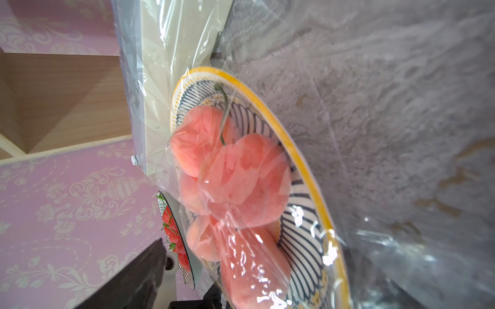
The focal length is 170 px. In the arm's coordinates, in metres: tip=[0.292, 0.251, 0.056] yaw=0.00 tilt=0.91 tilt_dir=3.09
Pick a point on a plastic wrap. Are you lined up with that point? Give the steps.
Plastic wrap: pixel (183, 39)
Where the gripper would land if lowered straight down: (299, 212)
Error right in the picture ≈ -0.090 m
Error up in the picture ≈ 0.103 m
Picture right, in the arm's axes = (cos(yaw), sin(yaw)) = (cos(0.00), sin(0.00)) = (1.000, 0.000)
Picture up, in the arm's axes = (-sin(yaw), cos(yaw)) = (0.000, 1.000)
Move = error right × picture right + error up × picture up = -0.090 × (1.000, 0.000) + 0.103 × (0.000, 1.000) = (-0.090, 0.103) m
New position = tip + move = (0.292, 0.251) + (-0.090, 0.103) = (0.202, 0.354) m
Length of the move = √((-0.090)² + 0.103²) = 0.137 m
Lined up (within 0.02 m)? 0.137 ≥ 0.02, so no
